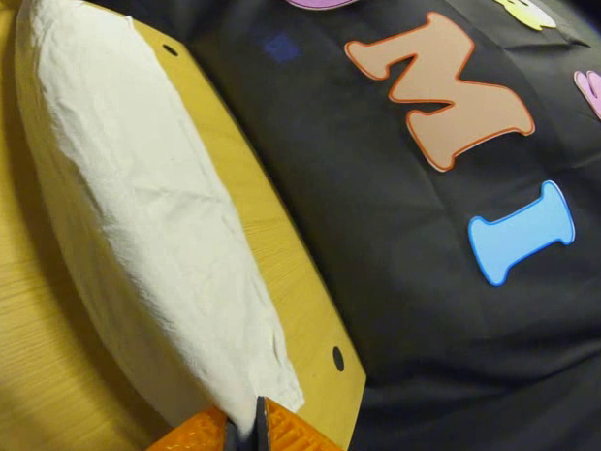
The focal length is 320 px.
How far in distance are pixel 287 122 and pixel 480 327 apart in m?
0.694

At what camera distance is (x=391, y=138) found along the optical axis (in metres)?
0.641

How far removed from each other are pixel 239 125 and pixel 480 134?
1.885 ft

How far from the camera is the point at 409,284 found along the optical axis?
64.5 cm

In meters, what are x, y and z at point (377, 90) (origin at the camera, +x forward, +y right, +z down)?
(0.627, 0.184, -0.347)

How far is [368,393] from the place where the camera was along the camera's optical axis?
66.7 centimetres

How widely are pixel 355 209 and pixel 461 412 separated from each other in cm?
67.5

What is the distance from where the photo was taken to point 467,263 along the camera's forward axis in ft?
1.980

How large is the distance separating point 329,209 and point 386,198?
0.132 metres

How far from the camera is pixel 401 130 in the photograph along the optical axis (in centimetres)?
63.1

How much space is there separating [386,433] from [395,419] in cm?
5.1

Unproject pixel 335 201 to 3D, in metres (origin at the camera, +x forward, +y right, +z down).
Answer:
(0.693, 0.080, -0.063)

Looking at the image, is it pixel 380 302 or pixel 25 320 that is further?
pixel 380 302

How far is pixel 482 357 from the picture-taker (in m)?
0.588

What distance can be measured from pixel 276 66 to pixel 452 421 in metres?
1.105

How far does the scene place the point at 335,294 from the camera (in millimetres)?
712

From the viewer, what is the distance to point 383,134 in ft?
2.115

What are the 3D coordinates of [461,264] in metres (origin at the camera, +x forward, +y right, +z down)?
(0.607, 0.355, 0.079)

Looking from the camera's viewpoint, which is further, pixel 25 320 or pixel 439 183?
pixel 439 183

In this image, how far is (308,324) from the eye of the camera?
516 millimetres

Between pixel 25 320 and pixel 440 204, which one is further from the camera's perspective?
pixel 440 204
